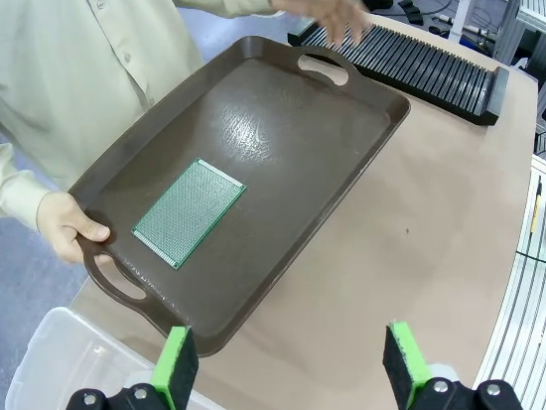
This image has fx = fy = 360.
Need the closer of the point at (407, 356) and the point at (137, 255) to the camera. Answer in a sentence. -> The point at (407, 356) is in front.
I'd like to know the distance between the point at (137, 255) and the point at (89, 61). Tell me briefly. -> 11.7 inches or so.
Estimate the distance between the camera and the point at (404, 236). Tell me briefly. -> Approximately 20.4 inches.
